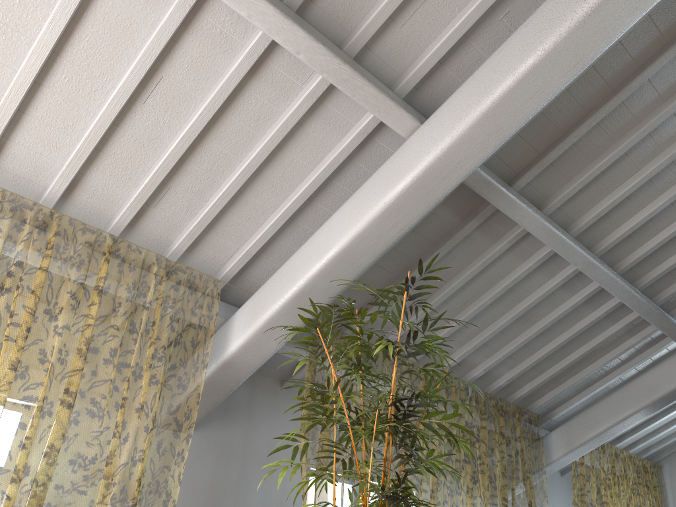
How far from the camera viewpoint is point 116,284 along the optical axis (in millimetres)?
9962

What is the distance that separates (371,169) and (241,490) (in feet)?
9.34

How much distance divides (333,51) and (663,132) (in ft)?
8.88

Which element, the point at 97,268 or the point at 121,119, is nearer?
the point at 121,119

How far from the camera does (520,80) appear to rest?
3041 millimetres

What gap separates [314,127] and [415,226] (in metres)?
1.14

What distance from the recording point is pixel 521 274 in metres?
4.97

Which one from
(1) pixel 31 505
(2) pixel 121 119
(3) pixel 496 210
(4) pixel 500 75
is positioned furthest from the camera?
(1) pixel 31 505

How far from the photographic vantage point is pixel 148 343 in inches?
388

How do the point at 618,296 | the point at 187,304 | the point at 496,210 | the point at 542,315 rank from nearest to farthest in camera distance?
the point at 496,210
the point at 618,296
the point at 542,315
the point at 187,304

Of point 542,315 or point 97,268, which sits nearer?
point 542,315

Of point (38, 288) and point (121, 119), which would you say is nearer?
point (121, 119)

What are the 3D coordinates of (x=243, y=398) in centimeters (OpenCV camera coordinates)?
(-81, 125, 507)

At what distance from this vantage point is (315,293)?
3.81 m

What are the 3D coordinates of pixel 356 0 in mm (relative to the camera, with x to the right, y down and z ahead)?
(101, -1364, 3155)

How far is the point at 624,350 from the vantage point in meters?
6.23

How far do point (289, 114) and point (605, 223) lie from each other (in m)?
2.92

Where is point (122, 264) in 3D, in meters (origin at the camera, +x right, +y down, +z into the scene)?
(-3.72, 0.19, 10.10)

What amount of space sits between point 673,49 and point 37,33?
3732 millimetres

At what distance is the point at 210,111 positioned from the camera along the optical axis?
11.0 ft

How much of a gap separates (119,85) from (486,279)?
3.29 meters

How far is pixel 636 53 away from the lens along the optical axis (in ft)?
12.4

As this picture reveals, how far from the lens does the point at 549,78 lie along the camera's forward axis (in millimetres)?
3066
